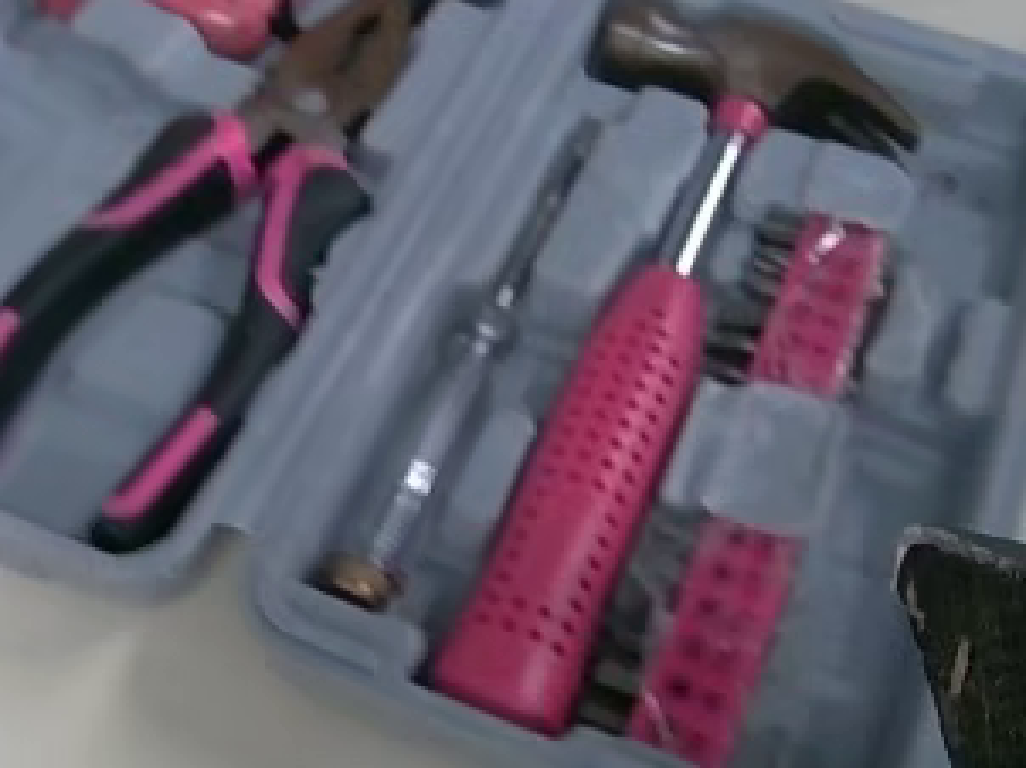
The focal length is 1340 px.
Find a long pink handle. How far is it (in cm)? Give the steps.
Location: (511, 657)
Endpoints: (525, 471), (643, 516)
Size in pixels = sqrt((643 - 525)^2 + (516 - 471)^2) = 126 px
Real size ≈ 2.2 cm
Distance = focal length * real size / size in pixels = 1340 * 2.2 / 126 = 23.4 cm
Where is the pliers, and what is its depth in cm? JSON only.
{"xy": [276, 147], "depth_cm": 28.9}
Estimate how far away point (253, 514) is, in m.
0.236
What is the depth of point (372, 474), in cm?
24.6
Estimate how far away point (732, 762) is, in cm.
21.9
